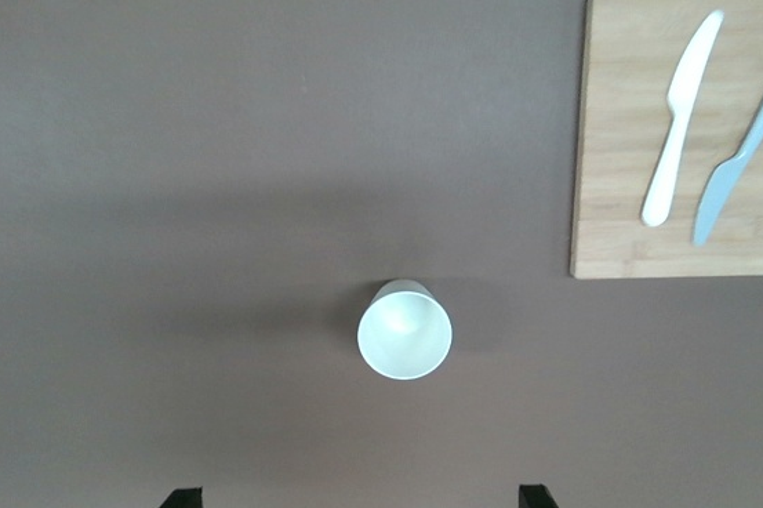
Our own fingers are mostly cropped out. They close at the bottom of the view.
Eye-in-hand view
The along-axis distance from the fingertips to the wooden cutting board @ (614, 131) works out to 31 centimeters.
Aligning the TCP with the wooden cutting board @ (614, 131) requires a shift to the right.
